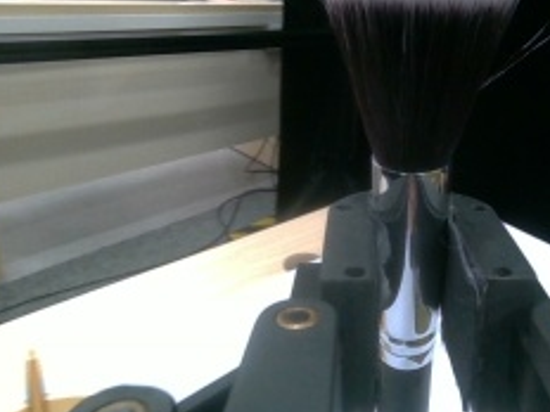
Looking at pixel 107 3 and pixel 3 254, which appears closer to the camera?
pixel 107 3

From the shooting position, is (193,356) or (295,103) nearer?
(193,356)

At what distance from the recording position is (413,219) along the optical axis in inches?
3.45

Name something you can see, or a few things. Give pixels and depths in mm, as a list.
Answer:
- makeup brush (418, 72): 75 mm

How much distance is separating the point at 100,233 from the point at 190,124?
0.458 m

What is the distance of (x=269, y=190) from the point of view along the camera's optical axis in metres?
2.182

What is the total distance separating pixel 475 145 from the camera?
124.3 cm

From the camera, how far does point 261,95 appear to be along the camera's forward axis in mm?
1910

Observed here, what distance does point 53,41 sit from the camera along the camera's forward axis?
3.261 feet

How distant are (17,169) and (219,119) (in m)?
0.635

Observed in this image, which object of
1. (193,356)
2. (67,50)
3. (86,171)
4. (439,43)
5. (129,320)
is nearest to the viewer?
(439,43)

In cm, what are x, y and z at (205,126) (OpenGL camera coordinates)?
(-22.6, 26.9, -179.8)

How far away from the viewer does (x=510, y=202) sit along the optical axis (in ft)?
3.935

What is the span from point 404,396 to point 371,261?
0.042 m

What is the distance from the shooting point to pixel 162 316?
1.525 ft

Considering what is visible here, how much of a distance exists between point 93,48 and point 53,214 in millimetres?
830

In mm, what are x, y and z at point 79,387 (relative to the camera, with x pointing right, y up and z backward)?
(-131, -124, -377)

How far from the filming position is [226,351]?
0.412 meters
